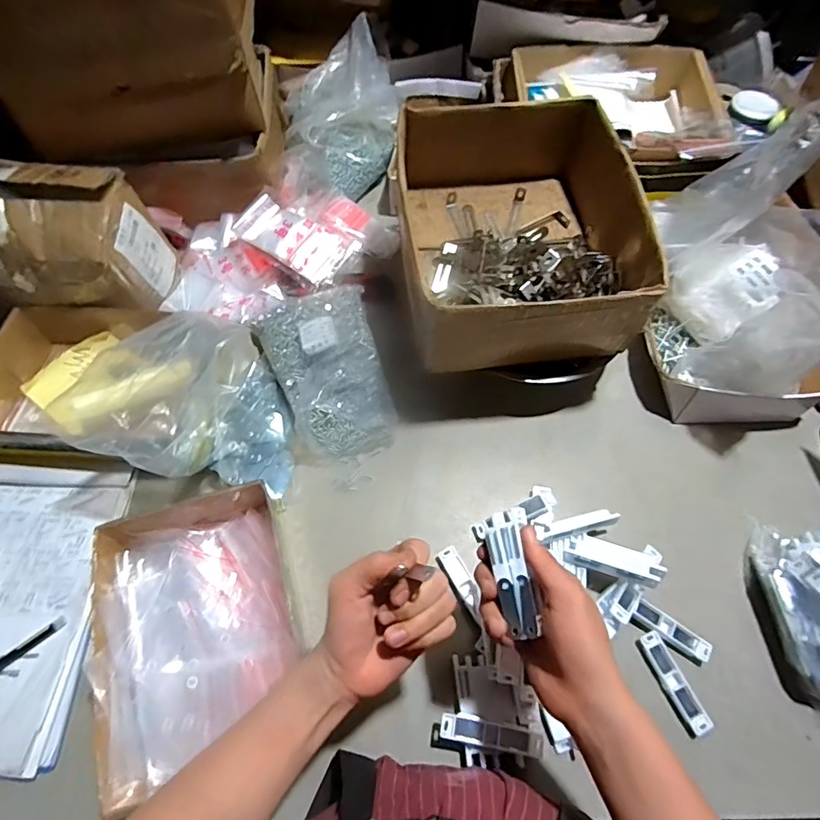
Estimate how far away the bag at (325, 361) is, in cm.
61.6
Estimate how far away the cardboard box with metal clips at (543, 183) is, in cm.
59.0
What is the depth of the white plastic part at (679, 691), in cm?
50.3
